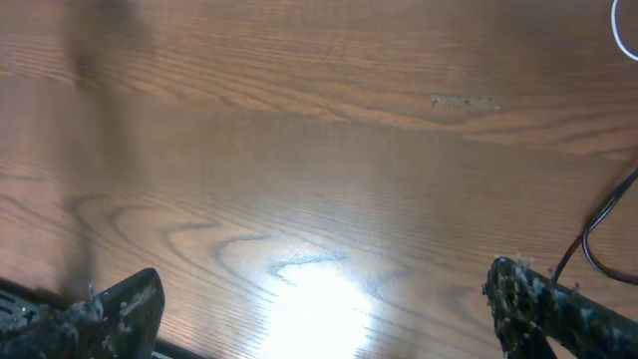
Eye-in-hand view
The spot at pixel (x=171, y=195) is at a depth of 51.2 cm.
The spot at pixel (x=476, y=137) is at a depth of 40.2 cm.
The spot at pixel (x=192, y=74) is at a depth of 51.3 cm.
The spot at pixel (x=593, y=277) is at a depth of 36.2 cm.
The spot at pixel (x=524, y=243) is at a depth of 38.2 cm.
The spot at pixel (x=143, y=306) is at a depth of 8.5 cm.
